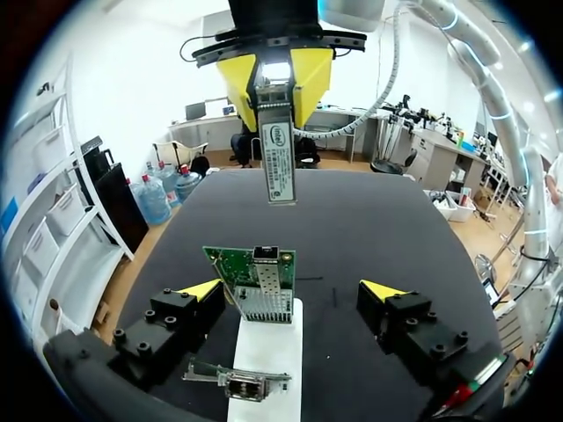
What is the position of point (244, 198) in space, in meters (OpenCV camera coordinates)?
(-0.108, -0.040, 0.433)

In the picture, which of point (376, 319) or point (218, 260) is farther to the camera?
point (218, 260)

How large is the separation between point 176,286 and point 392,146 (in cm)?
241.2

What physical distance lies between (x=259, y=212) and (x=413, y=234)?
0.337 m

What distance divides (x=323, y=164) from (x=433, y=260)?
2335 millimetres

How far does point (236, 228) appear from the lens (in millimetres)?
353

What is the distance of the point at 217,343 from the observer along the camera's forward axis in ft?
0.595

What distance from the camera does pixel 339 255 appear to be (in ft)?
0.986

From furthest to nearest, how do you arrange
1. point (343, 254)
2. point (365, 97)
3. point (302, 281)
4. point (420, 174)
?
point (365, 97) > point (420, 174) > point (343, 254) > point (302, 281)

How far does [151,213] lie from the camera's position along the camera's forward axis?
1369 millimetres

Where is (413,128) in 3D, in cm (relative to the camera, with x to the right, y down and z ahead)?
(130.8, -91.4, 148.2)

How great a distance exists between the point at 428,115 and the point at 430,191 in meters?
0.828

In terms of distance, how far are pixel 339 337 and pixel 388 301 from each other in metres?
0.171

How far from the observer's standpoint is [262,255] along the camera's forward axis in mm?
113

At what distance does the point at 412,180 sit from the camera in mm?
515

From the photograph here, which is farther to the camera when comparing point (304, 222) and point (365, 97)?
point (365, 97)

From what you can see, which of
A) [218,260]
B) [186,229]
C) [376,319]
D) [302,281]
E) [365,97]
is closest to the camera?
[376,319]

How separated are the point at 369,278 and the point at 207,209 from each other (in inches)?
14.41

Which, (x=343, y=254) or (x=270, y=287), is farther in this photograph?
(x=343, y=254)

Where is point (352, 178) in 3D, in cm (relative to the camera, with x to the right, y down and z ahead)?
(17.9, -10.5, 50.8)

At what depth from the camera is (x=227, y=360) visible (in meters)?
0.164

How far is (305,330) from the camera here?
0.204 m

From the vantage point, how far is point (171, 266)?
0.272 meters
